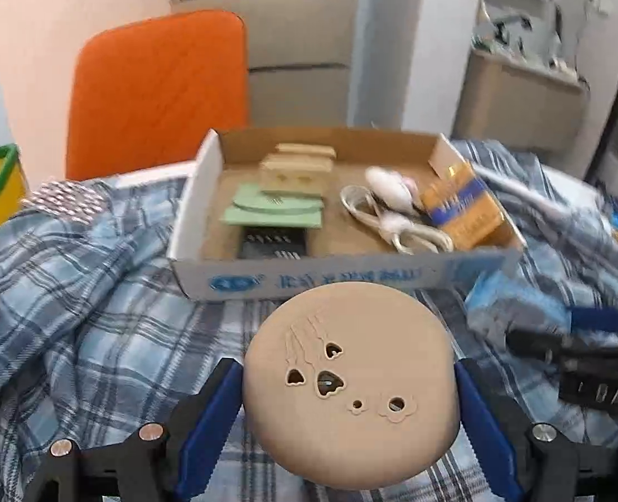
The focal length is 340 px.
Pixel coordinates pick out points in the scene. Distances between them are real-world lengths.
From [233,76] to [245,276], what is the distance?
0.39m

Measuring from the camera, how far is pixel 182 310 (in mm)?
234

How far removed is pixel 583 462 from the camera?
5.1 cm

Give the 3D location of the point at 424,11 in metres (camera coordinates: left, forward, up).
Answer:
(-0.358, 0.906, 0.820)

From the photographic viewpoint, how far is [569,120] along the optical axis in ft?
4.30

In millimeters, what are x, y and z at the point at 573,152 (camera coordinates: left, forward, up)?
(-1508, 1494, 611)

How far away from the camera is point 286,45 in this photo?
85.2 cm

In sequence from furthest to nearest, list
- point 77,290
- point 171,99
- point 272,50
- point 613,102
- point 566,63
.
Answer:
point 566,63, point 613,102, point 272,50, point 171,99, point 77,290

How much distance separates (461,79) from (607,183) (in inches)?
58.44

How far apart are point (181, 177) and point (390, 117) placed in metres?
1.12

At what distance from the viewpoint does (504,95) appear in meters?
1.15

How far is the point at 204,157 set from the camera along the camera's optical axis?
306 millimetres

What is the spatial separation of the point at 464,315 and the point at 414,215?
0.10 m

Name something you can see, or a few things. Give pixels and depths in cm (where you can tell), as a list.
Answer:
- cardboard box [326, 278]
- round tan cushion [352, 387]: 9.8 cm

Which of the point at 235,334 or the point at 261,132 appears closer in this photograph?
the point at 235,334

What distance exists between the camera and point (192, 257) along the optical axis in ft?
0.82

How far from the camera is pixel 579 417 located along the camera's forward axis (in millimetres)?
159

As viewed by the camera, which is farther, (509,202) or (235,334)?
(509,202)
